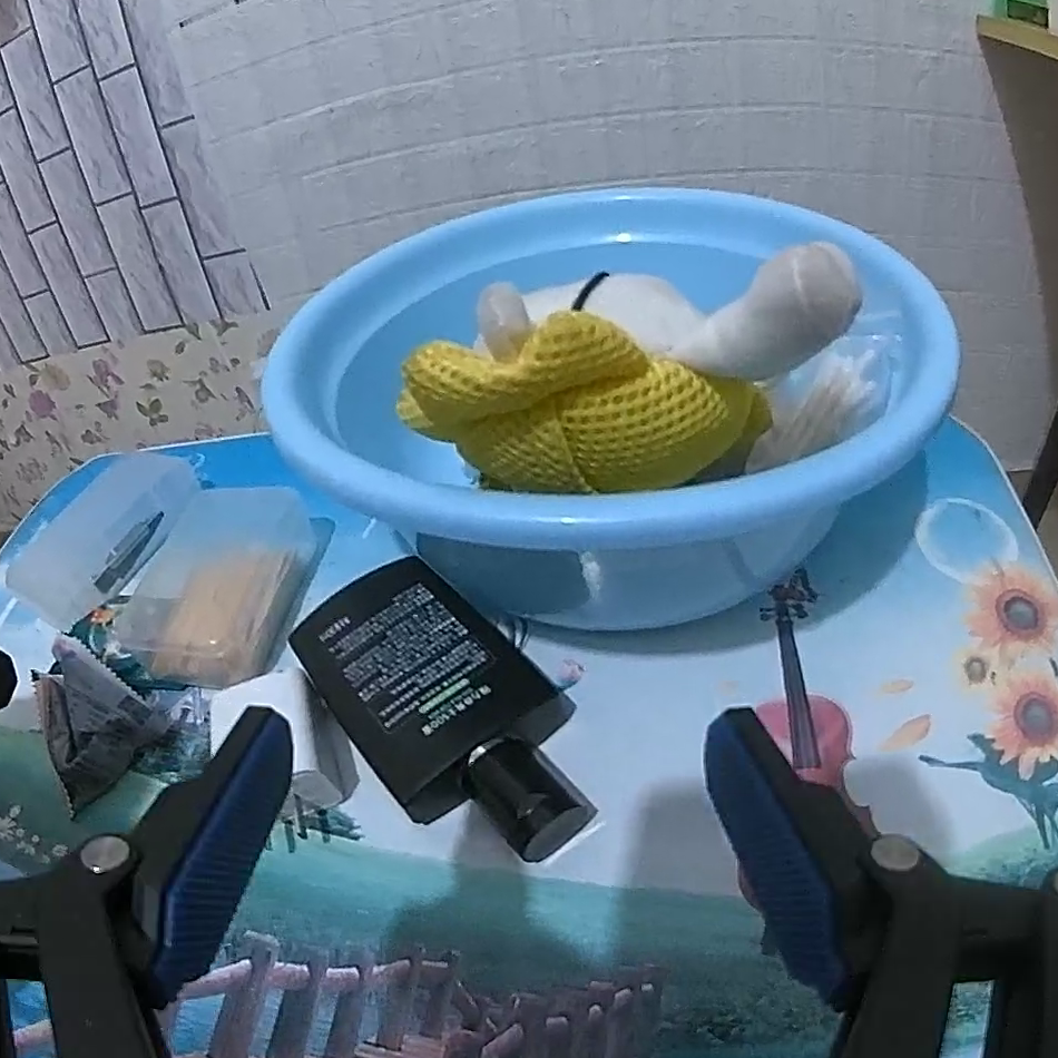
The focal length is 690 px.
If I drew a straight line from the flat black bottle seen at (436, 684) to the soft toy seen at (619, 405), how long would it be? 0.11 m or so.
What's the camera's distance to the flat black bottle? Close to 0.21 m.
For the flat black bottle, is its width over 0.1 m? No
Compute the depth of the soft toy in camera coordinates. Depth: 0.15 m.
